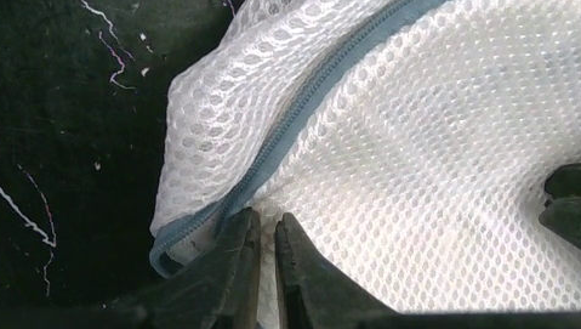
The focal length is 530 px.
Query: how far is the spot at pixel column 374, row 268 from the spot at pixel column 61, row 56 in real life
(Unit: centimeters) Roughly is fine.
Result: 11 centimeters
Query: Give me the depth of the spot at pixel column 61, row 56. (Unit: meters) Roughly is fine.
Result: 0.13 meters
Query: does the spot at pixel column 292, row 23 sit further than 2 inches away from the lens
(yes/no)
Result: yes
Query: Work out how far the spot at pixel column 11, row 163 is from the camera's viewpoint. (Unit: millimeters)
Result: 135 millimeters
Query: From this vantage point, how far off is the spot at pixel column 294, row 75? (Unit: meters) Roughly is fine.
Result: 0.12 meters
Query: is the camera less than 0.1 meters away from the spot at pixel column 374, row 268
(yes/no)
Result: no
